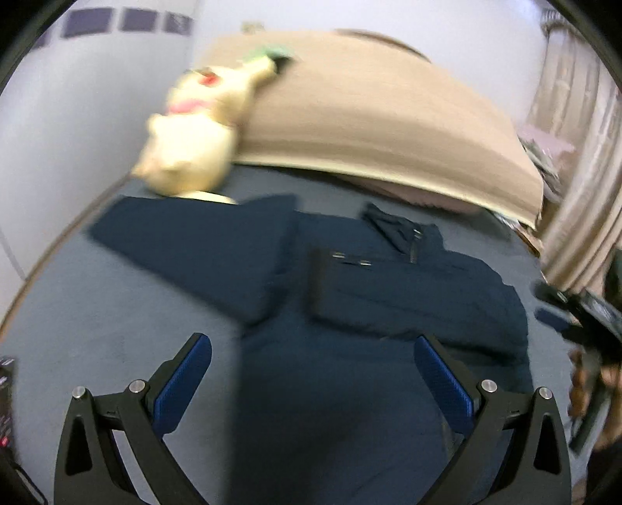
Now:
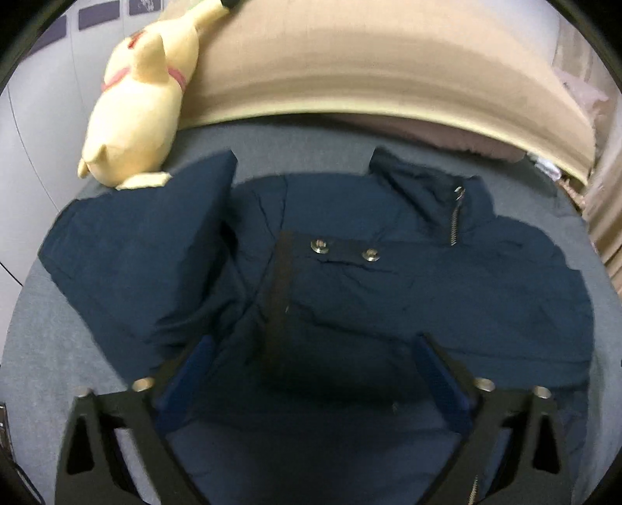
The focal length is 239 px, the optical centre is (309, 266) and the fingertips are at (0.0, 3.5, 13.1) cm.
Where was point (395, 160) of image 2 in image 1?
[379, 211]
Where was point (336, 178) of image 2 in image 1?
[337, 219]
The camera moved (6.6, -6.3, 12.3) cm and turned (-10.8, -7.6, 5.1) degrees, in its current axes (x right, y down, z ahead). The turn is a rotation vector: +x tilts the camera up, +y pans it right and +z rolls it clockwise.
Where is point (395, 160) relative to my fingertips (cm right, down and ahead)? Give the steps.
In image 1: (379, 211)
Lens distortion: too large to triangulate
Estimated depth: about 23.5 cm
Right of the camera: about 9.6 cm
Down from the camera: about -11.8 cm
Offset = (right, down, depth) - fingertips = (9.6, -11.8, 23.5) - (0.0, 3.5, 13.1) = (9.6, -15.3, 10.4) cm
Is that point where the fingertips would close? no
